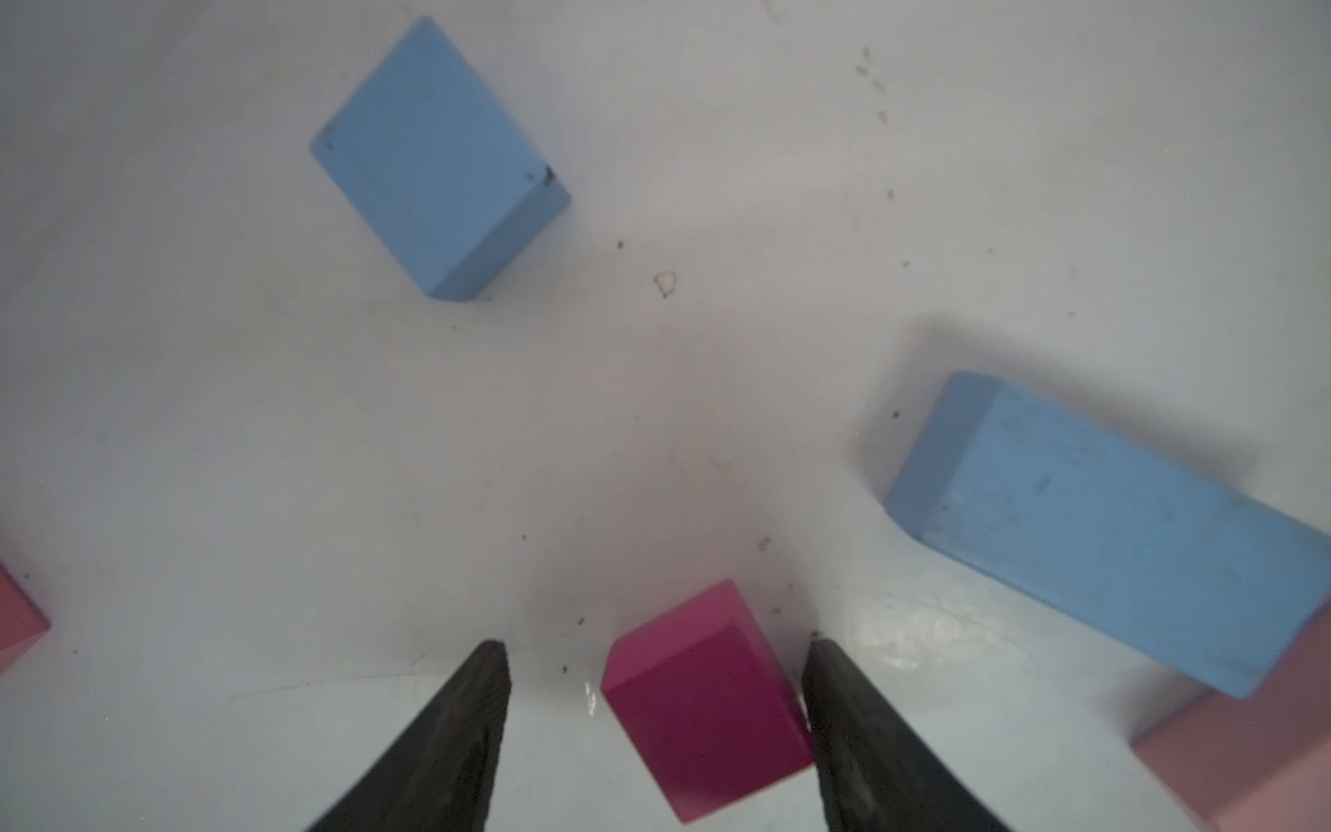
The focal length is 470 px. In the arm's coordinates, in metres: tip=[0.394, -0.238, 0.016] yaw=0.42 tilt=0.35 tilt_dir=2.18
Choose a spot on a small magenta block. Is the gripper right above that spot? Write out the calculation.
Small magenta block: pixel (701, 702)
Spot straight below the gripper: (660, 669)
Error right in the picture ≈ 0.008 m
Error up in the picture ≈ 0.003 m
Picture right, in the arm's axes = (cos(yaw), sin(yaw)) = (cos(0.42), sin(0.42)) = (0.913, 0.408)
Picture up, in the arm's axes = (-sin(yaw), cos(yaw)) = (-0.408, 0.913)
Move = error right · picture right + error up · picture up = 0.008 · (0.913, 0.408) + 0.003 · (-0.408, 0.913) = (0.006, 0.006) m
New position = tip + move = (0.394, -0.238) + (0.006, 0.006) = (0.400, -0.232) m
Distance to move = √(0.006² + 0.006²) = 0.008 m
Lined up (within 0.02 m)? 0.008 < 0.02, so yes
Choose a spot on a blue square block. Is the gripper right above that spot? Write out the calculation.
Blue square block: pixel (439, 159)
Spot straight below the gripper: (660, 669)
Error right in the picture ≈ -0.034 m
Error up in the picture ≈ 0.090 m
Picture right, in the arm's axes = (cos(yaw), sin(yaw)) = (cos(0.42), sin(0.42)) = (0.913, 0.408)
Picture up, in the arm's axes = (-sin(yaw), cos(yaw)) = (-0.408, 0.913)
Move = error right · picture right + error up · picture up = -0.034 · (0.913, 0.408) + 0.090 · (-0.408, 0.913) = (-0.068, 0.068) m
New position = tip + move = (0.394, -0.238) + (-0.068, 0.068) = (0.326, -0.170) m
Distance to move = √((-0.068)² + 0.068²) = 0.096 m
Lined up (within 0.02 m)? 0.096 ≥ 0.02, so no
